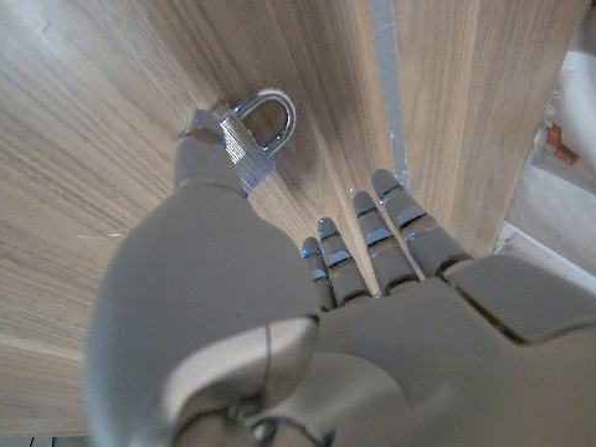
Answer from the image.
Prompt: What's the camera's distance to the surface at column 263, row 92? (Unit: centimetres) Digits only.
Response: 18.9

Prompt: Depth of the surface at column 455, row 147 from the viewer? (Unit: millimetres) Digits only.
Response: 337

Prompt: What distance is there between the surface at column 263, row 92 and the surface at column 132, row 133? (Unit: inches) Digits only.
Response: 3.3

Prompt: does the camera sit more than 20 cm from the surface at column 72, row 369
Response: Yep

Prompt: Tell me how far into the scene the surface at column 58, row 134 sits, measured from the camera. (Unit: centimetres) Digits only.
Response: 16.1

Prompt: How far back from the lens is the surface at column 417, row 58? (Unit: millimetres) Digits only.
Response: 235

